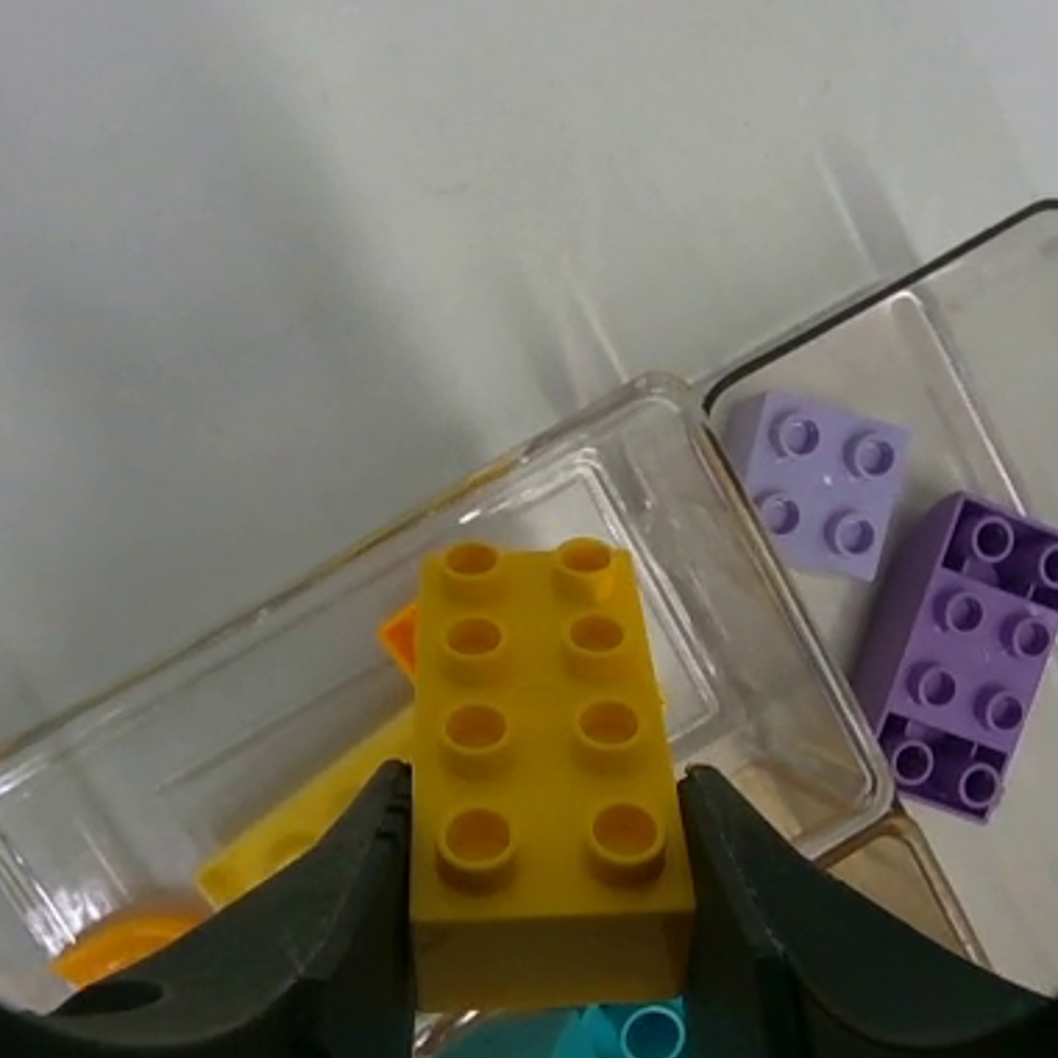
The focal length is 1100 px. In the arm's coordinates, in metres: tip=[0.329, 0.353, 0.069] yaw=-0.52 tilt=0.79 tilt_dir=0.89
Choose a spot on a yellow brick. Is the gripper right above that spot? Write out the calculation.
Yellow brick: pixel (549, 864)
Where the gripper would land: (552, 791)
Gap right in the picture ~ -0.003 m
Gap up in the picture ~ -0.003 m
Picture right, in the arm's axes = (cos(yaw), sin(yaw)) = (cos(-0.52), sin(-0.52)) = (0.868, -0.497)
Picture up, in the arm's axes = (-sin(yaw), cos(yaw)) = (0.497, 0.868)
Move = gap right * picture right + gap up * picture up = -0.003 * (0.868, -0.497) + (-0.003) * (0.497, 0.868) = (-0.004, -0.001) m
Target = tip + move = (0.329, 0.353) + (-0.004, -0.001) = (0.325, 0.352) m
Length of the move = sqrt((-0.004)**2 + (-0.001)**2) = 0.004 m
Lined up (within 0.02 m)? 0.004 < 0.02, so yes
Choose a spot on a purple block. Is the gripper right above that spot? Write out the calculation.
Purple block: pixel (822, 466)
Where the gripper would land: (552, 791)
Gap right in the picture ~ 0.064 m
Gap up in the picture ~ 0.048 m
Picture right, in the arm's axes = (cos(yaw), sin(yaw)) = (cos(-0.52), sin(-0.52)) = (0.868, -0.497)
Picture up, in the arm's axes = (-sin(yaw), cos(yaw)) = (0.497, 0.868)
Move = gap right * picture right + gap up * picture up = 0.064 * (0.868, -0.497) + 0.048 * (0.497, 0.868) = (0.079, 0.010) m
Target = tip + move = (0.329, 0.353) + (0.079, 0.010) = (0.408, 0.363) m
Length of the move = sqrt(0.079**2 + 0.010**2) = 0.080 m
Lined up (within 0.02 m)? 0.080 >= 0.02, so no
